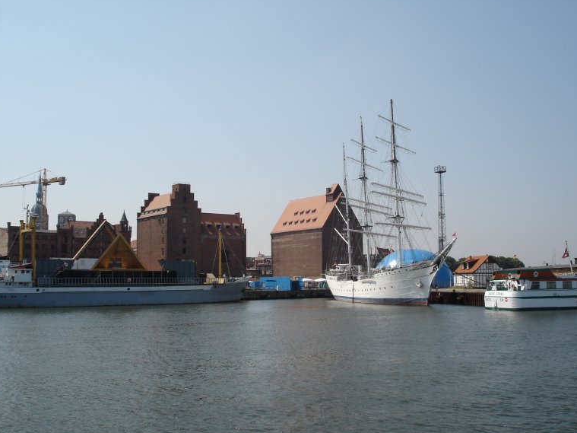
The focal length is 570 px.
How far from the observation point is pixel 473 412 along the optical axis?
22457 millimetres

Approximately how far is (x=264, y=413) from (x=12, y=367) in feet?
56.9

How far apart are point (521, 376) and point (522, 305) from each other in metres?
41.8

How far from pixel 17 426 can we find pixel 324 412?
11630 millimetres

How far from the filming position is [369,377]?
28.9 metres

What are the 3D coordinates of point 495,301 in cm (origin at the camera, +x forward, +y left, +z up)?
(7060, -2562, -1058)

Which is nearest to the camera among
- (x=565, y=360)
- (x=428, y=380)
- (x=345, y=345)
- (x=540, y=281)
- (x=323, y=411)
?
(x=323, y=411)

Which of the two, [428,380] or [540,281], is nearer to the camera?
[428,380]

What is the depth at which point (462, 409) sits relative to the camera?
900 inches

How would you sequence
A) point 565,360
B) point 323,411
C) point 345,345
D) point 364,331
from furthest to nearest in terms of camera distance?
point 364,331 → point 345,345 → point 565,360 → point 323,411

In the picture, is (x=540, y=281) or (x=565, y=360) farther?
(x=540, y=281)

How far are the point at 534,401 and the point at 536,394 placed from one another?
4.10 feet

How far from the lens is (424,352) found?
1427 inches

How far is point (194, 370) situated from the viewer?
104 feet

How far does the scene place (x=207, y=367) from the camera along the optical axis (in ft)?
106

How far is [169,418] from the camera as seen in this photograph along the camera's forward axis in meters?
22.3

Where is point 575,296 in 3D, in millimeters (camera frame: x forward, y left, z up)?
(69939, -35317, -9840)

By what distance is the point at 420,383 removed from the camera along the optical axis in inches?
1073

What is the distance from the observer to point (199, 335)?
47.3 m

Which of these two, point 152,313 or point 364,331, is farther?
point 152,313

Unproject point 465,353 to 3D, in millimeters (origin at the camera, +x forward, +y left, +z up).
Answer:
(35714, -11098, -8589)

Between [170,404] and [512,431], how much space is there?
13642mm

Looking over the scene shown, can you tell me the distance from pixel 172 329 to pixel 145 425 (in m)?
30.3
